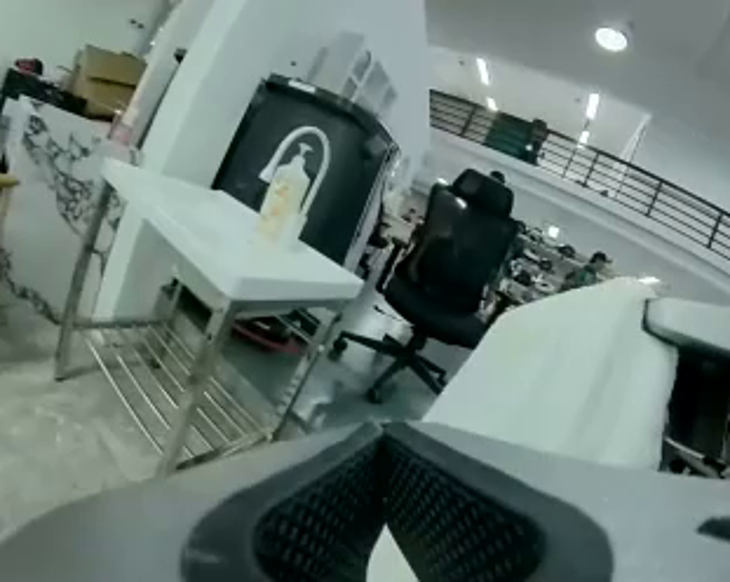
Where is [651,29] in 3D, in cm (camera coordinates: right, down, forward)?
(486.0, -429.3, 397.6)

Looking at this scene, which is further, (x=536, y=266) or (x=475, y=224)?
(x=536, y=266)

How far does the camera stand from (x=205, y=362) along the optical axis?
66.3cm

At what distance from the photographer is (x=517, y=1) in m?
4.828

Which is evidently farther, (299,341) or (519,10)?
(519,10)

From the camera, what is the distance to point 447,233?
1.821m

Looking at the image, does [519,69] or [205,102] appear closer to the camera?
[205,102]

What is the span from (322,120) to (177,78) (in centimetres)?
61.4

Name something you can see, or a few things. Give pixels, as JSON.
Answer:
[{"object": "towel", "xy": [562, 355]}]

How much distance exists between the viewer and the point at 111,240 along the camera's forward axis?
1305 millimetres

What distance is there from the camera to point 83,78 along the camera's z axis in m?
1.691

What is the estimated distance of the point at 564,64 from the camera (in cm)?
519.7

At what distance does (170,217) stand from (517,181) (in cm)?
646.6

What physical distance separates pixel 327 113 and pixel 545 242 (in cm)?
581.0

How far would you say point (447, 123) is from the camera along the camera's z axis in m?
6.681

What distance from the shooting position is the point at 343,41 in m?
2.450

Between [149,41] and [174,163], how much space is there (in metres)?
4.025

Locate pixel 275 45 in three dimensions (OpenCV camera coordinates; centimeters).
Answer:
(-37.7, -99.9, 123.4)
